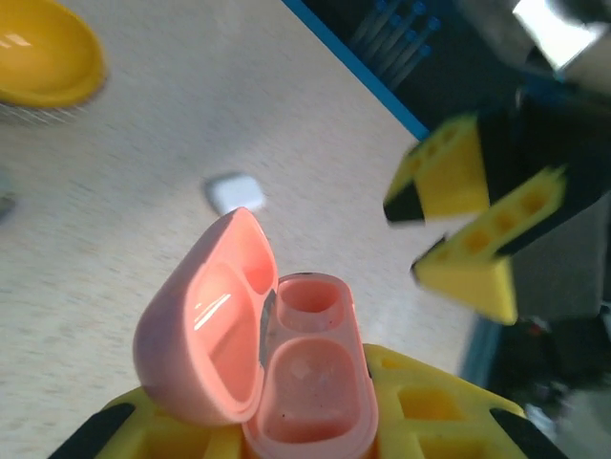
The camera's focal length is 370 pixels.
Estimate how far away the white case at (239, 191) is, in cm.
40.8
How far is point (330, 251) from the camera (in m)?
0.46
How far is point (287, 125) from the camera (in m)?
0.52
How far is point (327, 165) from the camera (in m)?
0.52
